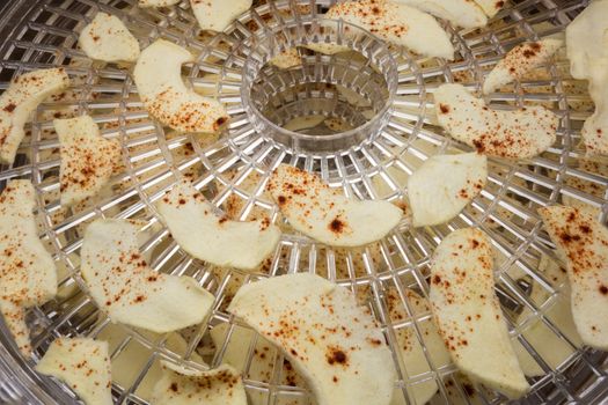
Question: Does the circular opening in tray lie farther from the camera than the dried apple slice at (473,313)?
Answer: Yes.

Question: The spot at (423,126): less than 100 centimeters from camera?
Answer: Yes.

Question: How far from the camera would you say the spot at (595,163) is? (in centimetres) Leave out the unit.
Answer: 41.2

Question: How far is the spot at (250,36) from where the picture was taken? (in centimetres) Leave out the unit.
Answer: 44.5

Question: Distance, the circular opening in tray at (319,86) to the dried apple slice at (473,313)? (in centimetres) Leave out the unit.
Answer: 15.1

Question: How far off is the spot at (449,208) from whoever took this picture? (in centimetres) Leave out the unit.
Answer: 38.6

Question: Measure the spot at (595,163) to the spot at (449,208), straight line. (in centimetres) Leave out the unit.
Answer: 7.1

